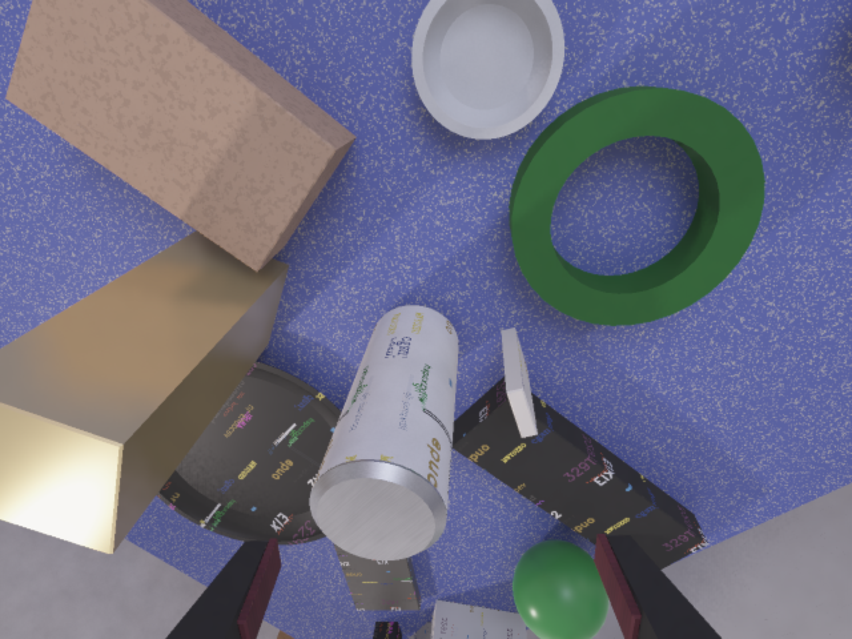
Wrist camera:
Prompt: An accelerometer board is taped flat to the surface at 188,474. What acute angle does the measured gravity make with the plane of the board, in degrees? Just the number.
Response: 89

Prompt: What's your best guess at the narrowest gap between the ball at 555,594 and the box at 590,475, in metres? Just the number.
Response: 0.012

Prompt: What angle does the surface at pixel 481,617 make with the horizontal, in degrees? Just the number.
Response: 90

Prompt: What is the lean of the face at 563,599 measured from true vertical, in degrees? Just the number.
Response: 42

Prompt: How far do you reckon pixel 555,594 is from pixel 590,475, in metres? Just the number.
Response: 0.086

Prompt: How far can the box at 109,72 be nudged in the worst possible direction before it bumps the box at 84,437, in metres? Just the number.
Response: 0.010

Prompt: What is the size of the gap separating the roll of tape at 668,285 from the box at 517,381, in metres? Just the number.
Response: 0.030

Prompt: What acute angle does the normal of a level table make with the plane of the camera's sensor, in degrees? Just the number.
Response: 61

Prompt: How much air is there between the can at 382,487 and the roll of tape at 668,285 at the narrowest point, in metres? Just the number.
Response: 0.054

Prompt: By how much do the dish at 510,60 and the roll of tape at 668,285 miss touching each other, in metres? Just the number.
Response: 0.010

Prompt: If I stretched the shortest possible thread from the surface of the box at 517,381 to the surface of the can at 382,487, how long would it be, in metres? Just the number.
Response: 0.026

